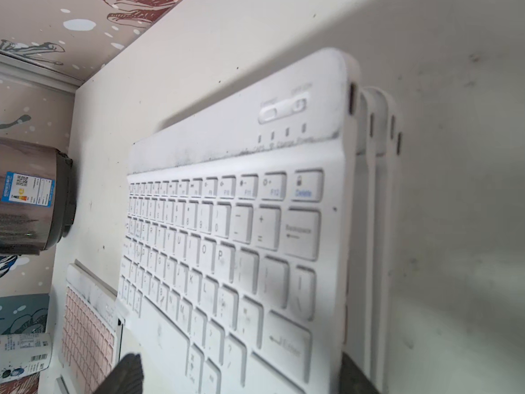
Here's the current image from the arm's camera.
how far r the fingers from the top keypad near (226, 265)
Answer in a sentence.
The gap is 4.4 centimeters.
